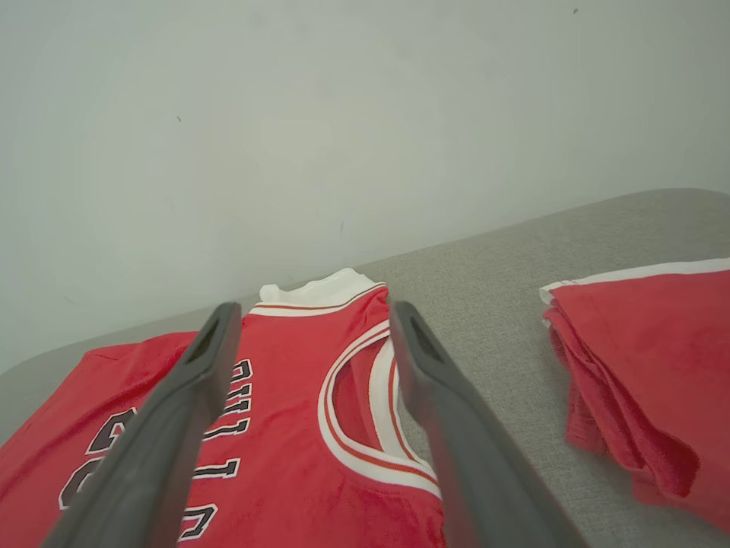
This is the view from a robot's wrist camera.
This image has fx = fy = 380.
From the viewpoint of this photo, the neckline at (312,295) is 411 millimetres away.
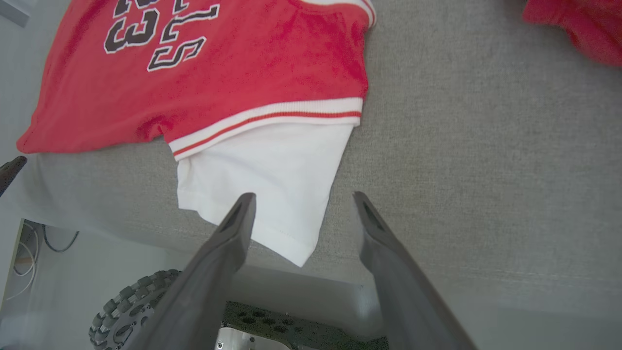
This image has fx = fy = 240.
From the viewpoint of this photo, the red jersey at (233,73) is 188 millimetres away.
